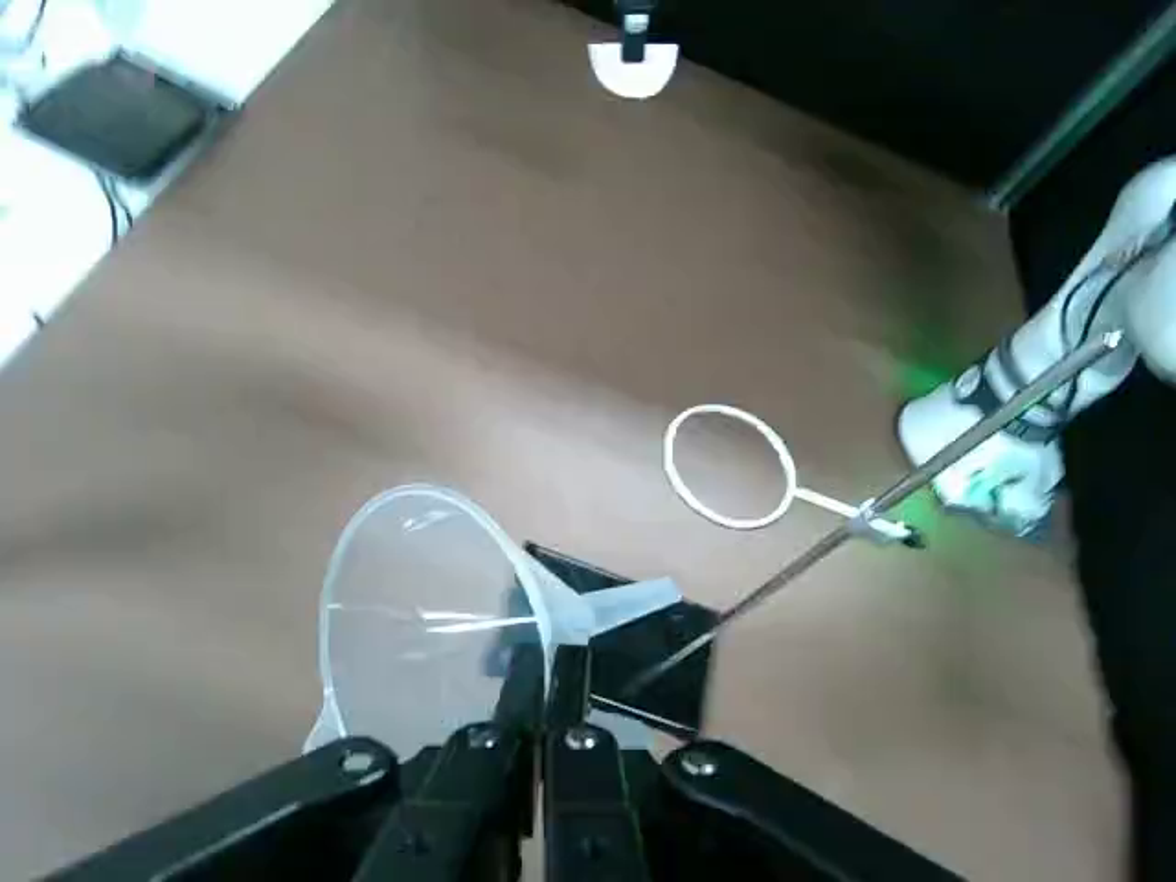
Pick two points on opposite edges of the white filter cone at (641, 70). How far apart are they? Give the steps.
Actual span ≈ 6.9 cm
Endpoints: (593, 69), (672, 72)
Span in the image = √((672 − 593)² + (72 − 69)²) = 79 px
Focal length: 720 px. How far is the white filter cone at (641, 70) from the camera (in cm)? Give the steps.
Distance = focal length × actual span / span in the image = 720 × 6.9 / 79 = 62.9 cm
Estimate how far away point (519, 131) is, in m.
1.042
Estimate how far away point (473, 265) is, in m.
0.882
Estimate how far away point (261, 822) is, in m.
0.089
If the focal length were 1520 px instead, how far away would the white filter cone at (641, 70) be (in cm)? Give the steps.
Distance = focal length × actual span / span in the image = 1520 × 6.9 / 79 = 132.8 cm
